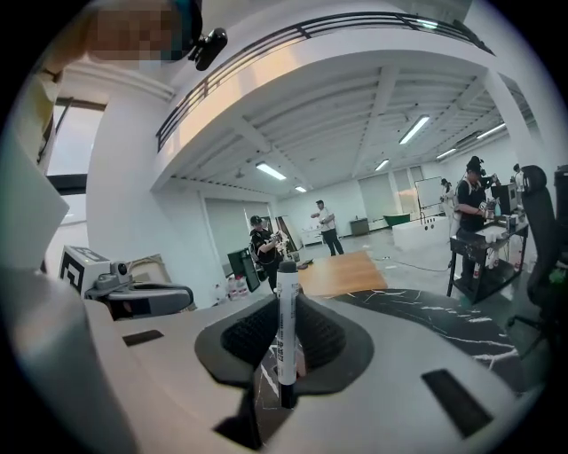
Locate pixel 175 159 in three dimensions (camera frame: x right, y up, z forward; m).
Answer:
(-1.607, 0.990, 1.485)

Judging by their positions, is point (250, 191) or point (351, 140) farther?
point (250, 191)

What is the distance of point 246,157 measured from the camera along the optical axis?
8.508 feet

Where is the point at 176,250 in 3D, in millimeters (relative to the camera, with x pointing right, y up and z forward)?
(-2175, -458, 2190)

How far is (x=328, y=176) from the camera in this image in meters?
4.824

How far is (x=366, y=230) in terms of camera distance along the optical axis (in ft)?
17.767

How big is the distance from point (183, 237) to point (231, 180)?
1996 mm

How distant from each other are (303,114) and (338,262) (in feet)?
7.495

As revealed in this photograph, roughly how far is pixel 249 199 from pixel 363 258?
4.194 m

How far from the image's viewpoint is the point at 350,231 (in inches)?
214.77

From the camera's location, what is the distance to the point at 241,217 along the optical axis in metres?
4.441

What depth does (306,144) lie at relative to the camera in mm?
2626

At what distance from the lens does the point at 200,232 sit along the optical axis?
2.819 metres

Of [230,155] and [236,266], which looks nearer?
[230,155]

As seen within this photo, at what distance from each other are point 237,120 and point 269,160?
1.625 meters

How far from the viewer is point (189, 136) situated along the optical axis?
1.282 meters

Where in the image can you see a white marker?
(286, 331)
